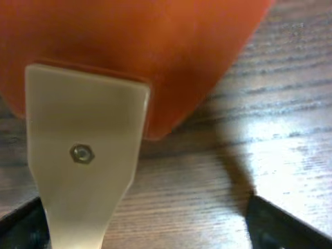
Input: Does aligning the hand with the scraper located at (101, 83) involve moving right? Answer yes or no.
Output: no
